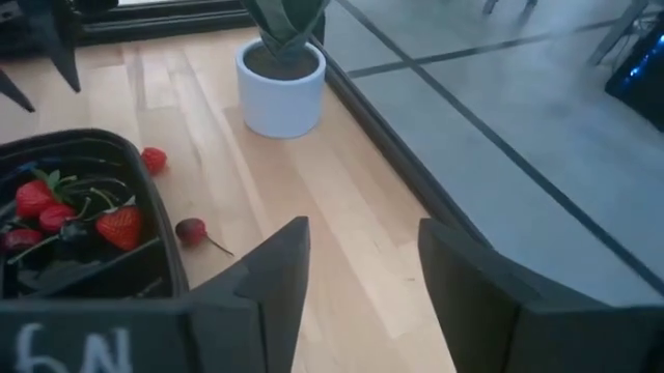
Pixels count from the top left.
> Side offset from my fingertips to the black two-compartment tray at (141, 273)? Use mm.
Left: 153 millimetres
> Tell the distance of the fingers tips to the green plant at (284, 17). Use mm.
249 millimetres
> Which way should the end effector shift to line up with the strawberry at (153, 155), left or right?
Left
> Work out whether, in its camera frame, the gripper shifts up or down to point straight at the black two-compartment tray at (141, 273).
Down
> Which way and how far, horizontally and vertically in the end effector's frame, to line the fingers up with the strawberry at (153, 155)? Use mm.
Left: 188 millimetres, down: 34 millimetres
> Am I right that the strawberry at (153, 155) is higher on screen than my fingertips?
Yes
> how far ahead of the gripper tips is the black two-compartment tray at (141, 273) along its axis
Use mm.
116 millimetres
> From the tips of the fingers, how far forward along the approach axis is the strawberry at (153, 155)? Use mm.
226 millimetres
